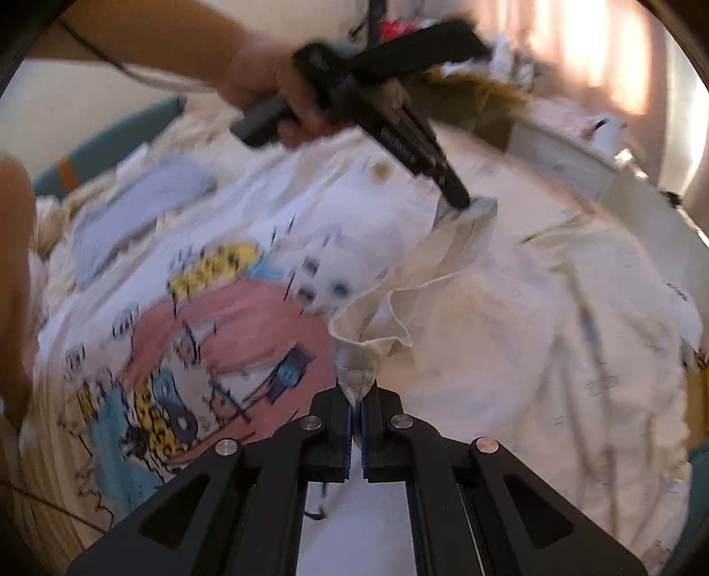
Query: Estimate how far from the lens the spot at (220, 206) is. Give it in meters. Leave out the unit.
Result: 0.416
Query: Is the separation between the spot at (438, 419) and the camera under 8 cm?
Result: no
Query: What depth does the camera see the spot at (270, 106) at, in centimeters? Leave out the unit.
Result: 14.7
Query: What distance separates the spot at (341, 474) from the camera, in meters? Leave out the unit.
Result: 0.065
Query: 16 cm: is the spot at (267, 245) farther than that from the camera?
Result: yes
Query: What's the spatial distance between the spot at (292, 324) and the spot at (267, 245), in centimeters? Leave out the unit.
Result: 13.4
